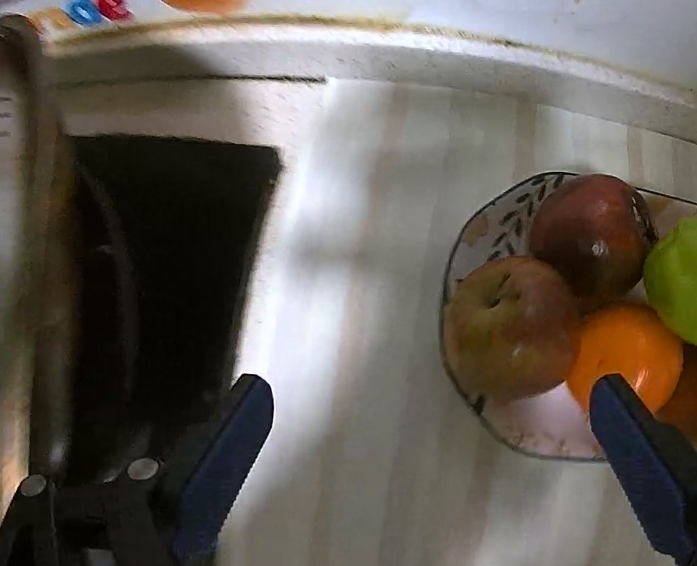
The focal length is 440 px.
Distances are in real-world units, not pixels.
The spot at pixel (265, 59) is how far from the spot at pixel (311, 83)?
Measured point to point, the spot at pixel (311, 83) and the spot at pixel (265, 59) are 3.7 centimeters apart.

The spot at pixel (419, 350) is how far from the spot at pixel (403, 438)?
Measured point to point, the spot at pixel (403, 438) and the spot at pixel (419, 350) are 5.0 centimeters apart.

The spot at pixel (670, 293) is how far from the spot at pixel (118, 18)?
Measured point to point, the spot at pixel (118, 18) and the spot at pixel (670, 293) are 38.8 centimeters apart.

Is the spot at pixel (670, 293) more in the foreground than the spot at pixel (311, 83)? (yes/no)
Yes.

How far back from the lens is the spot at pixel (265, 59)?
The camera is separated from the spot at pixel (265, 59) by 26.9 centimeters.

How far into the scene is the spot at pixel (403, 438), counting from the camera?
Looking through the camera, the spot at pixel (403, 438) is about 22.9 centimeters away.

